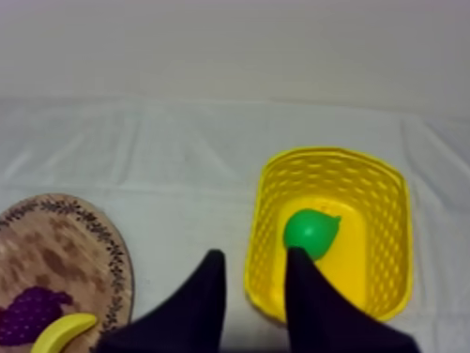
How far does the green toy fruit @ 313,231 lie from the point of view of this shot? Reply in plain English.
Somewhere near 43.8 cm.
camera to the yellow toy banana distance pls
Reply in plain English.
36.9 cm, roughly.
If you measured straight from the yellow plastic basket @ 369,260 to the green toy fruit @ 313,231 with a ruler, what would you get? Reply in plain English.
Around 9.5 cm, point to point.
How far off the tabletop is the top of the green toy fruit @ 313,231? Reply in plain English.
It reaches 5.4 cm.
